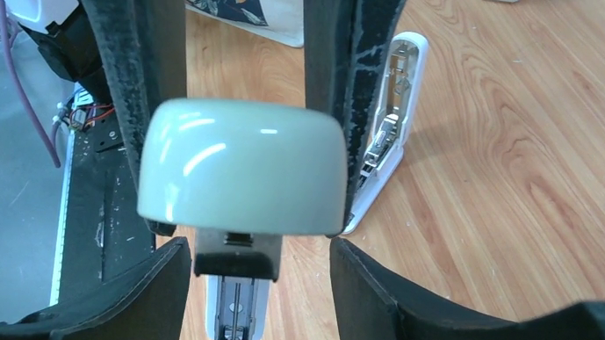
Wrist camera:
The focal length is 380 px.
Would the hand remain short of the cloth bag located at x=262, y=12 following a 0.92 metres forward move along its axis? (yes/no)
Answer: No
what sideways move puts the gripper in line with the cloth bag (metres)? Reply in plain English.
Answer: 0.007 metres to the right to line up with the cloth bag.
